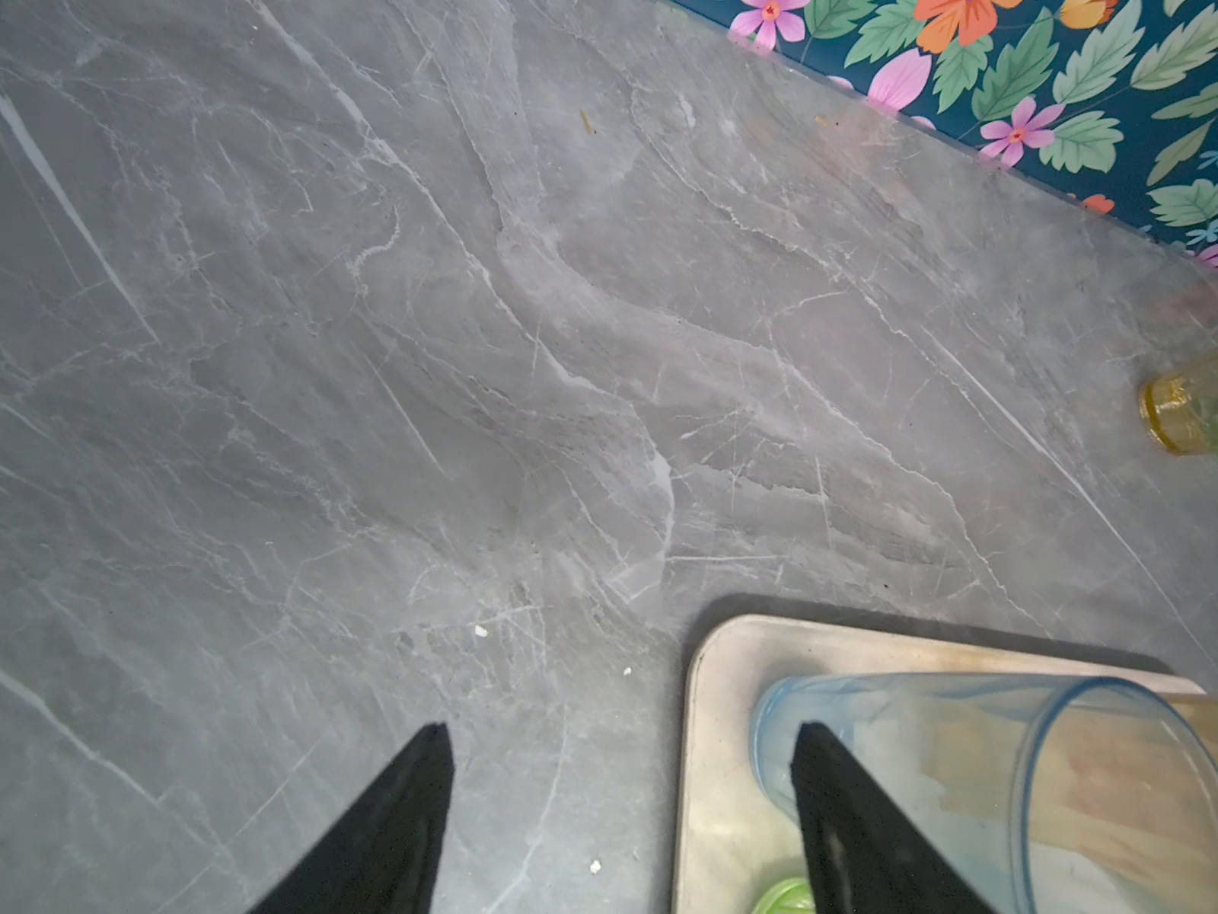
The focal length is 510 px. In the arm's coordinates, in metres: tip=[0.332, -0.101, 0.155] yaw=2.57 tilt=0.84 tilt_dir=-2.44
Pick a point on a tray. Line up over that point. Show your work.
Tray: pixel (736, 854)
Going straight down, the gripper lands at: (522, 695)
Gap right in the image ≈ 0.100 m
Gap up in the image ≈ -0.067 m
Image right, in the arm's axes = (cos(yaw), sin(yaw)) = (cos(2.57), sin(2.57)) = (-0.841, 0.541)
Image up, in the arm's axes = (-sin(yaw), cos(yaw)) = (-0.541, -0.841)
Move = gap right × image right + gap up × image up = 0.100 × (-0.841, 0.541) + (-0.067) × (-0.541, -0.841) = (-0.048, 0.110) m
New position = tip + move = (0.332, -0.101) + (-0.048, 0.110) = (0.284, 0.009) m
Length of the move = √((-0.048)² + 0.110²) = 0.120 m
Lined up before the move (within 0.02 m)? 0.120 ≥ 0.02, so no
